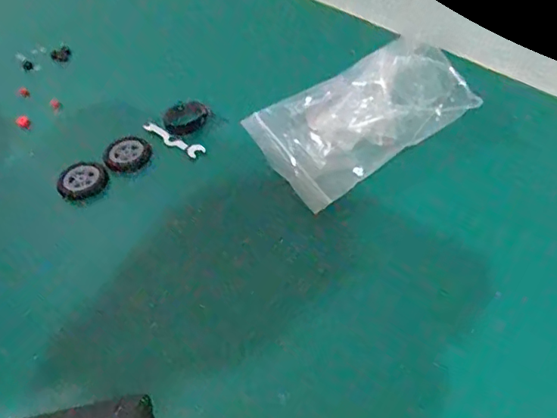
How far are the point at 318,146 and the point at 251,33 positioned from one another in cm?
46.7

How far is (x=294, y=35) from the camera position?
79.8cm

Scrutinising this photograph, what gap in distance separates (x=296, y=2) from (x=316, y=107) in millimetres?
429

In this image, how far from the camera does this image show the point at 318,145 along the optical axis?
0.39 m

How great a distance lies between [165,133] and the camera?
17.33 inches

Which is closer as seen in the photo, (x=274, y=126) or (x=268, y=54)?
(x=274, y=126)

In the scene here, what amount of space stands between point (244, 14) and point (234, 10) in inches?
0.61

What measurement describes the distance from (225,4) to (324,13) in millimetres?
146

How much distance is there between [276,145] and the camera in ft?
1.36

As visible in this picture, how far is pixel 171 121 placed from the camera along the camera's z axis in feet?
1.46

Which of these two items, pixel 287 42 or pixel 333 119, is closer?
pixel 333 119

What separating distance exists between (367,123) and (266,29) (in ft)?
1.46

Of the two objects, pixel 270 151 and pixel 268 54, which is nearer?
pixel 270 151

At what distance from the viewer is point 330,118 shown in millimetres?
409

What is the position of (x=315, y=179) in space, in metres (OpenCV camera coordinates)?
(0.027, -0.021, 0.382)

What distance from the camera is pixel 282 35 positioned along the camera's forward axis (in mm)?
797

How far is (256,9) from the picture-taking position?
0.78 meters

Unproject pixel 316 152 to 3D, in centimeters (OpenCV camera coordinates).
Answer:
(2.8, -4.1, 38.4)

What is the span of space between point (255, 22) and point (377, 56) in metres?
0.40

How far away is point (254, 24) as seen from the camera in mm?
787

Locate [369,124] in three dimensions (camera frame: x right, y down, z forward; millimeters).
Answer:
(71, -65, 408)
